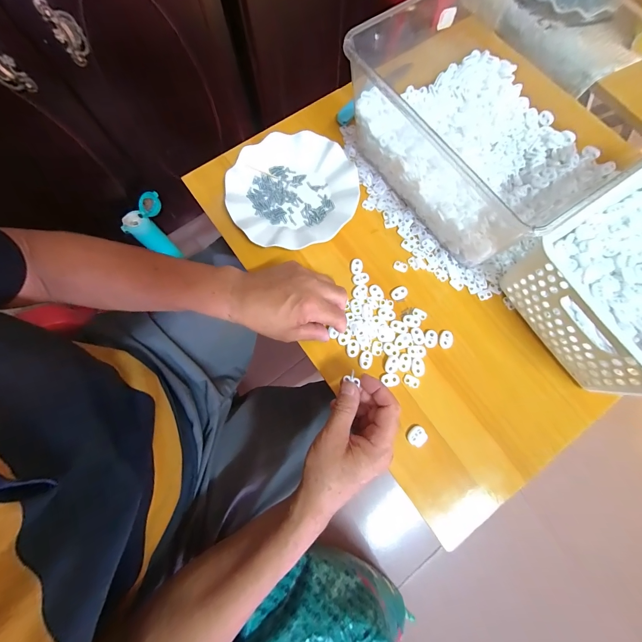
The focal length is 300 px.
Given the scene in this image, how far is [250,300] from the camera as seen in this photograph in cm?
30.8

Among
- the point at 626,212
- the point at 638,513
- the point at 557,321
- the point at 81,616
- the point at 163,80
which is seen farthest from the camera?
the point at 638,513

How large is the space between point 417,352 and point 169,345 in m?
0.363

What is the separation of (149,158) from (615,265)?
884mm

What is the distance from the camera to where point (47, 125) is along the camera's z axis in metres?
0.548

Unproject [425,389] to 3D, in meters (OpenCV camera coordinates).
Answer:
(0.129, 0.085, 0.367)

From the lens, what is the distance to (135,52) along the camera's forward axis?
53.7 centimetres

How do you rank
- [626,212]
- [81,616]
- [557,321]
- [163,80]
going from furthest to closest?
1. [163,80]
2. [626,212]
3. [557,321]
4. [81,616]

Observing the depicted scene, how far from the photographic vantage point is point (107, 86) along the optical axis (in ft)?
1.839

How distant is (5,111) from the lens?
49.9cm

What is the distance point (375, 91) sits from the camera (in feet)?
1.278

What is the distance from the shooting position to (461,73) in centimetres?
44.0

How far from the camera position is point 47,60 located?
19.21 inches

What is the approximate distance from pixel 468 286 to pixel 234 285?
0.997ft

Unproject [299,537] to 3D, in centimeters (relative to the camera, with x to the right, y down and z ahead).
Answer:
(-1.9, 19.6, 26.8)

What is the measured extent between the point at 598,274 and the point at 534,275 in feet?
0.362

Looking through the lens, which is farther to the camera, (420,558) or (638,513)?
(638,513)

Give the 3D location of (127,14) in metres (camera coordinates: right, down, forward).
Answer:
(-0.324, -0.512, 0.495)

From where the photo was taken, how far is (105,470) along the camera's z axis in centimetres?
25.3

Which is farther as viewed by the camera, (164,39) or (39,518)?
(164,39)

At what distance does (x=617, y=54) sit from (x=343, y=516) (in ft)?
3.568

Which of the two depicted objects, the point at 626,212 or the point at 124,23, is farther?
the point at 124,23

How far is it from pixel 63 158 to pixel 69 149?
0.073ft
